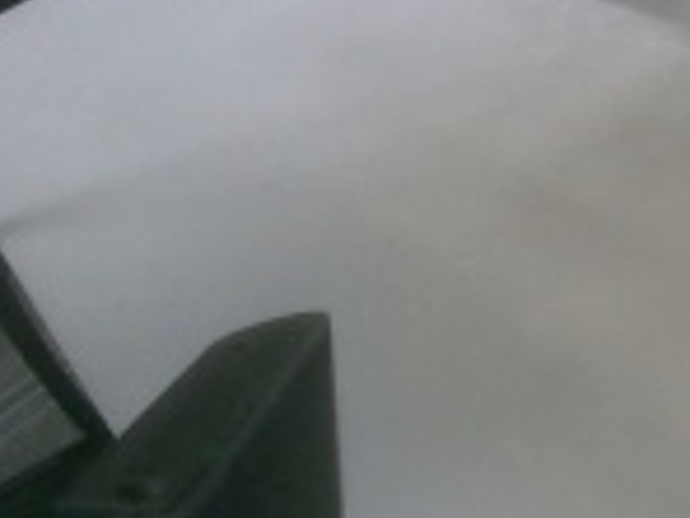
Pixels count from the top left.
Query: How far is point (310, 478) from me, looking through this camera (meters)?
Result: about 0.091 meters
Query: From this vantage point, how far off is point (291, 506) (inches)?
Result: about 3.4 inches
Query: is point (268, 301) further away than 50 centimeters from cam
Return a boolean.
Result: false
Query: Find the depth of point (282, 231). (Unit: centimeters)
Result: about 32.9 centimeters
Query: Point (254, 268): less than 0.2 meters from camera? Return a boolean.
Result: false
